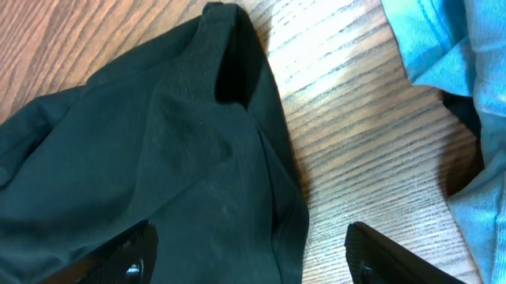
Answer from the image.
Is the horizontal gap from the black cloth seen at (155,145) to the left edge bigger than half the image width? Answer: no
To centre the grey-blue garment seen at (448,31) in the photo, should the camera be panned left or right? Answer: right
